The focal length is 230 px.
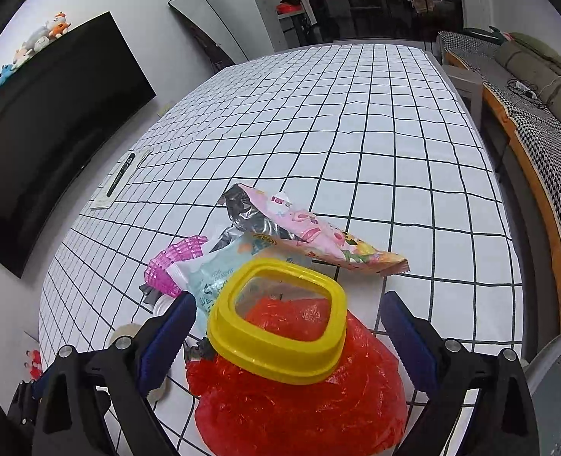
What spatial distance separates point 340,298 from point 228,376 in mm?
70

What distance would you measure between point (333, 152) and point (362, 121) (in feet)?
0.270

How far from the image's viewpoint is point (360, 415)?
0.259 feet

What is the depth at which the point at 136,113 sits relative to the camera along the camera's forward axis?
1.230m

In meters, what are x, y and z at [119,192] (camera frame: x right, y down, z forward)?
(-0.345, -0.078, 0.412)

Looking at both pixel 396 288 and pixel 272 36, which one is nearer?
pixel 396 288

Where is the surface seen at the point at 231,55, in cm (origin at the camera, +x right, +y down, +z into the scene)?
(-46.9, -160.8, 171.4)

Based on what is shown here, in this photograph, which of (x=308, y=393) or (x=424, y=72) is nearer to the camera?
(x=308, y=393)

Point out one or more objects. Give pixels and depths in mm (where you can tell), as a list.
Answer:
- checked tablecloth (362, 127): 280 mm
- yellow ring (278, 317)

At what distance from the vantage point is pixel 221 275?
151 millimetres

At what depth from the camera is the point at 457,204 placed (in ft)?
0.573

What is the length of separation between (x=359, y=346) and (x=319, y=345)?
0.030 metres

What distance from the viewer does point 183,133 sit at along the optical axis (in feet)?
1.527

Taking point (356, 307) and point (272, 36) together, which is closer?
point (356, 307)

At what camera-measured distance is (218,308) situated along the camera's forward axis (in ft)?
0.323

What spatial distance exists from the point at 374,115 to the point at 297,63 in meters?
0.439

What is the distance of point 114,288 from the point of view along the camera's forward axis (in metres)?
0.248

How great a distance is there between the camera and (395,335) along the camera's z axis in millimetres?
88
